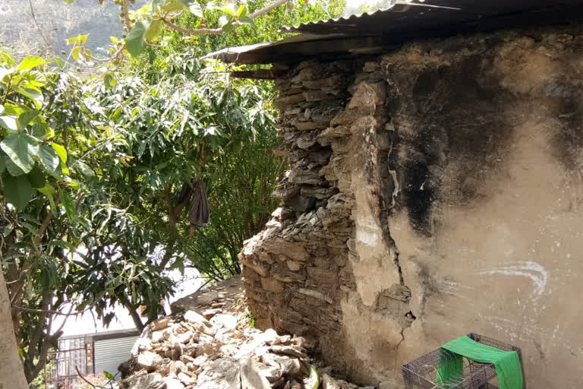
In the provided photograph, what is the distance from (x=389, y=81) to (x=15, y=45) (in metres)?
2.49

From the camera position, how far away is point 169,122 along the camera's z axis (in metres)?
5.76

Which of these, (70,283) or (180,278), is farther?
(180,278)

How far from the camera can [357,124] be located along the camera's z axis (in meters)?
3.66

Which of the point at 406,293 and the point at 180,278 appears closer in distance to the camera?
the point at 406,293

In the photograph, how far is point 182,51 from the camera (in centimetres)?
970

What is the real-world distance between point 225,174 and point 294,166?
3.62 m

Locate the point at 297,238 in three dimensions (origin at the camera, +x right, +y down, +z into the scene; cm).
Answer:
(4, 35, 415)

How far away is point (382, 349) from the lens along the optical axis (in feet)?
12.3

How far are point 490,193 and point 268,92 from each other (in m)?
6.17

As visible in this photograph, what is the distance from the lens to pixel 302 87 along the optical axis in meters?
4.11

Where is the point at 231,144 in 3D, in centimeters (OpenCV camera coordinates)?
(-74, -61, 653)

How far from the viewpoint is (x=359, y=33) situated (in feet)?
11.0

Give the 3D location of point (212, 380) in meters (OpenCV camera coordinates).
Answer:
(-0.53, 1.25, 3.55)

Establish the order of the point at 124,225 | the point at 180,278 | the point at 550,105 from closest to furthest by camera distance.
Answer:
1. the point at 550,105
2. the point at 124,225
3. the point at 180,278

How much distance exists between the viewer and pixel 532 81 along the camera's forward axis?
2.87 m

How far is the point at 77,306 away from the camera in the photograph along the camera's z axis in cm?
558

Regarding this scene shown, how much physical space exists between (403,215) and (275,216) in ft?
4.80

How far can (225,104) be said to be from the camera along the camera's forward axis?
612cm

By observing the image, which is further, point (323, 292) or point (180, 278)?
point (180, 278)

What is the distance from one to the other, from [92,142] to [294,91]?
179 centimetres

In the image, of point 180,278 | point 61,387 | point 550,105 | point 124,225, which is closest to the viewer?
point 550,105

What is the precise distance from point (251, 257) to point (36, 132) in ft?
8.25
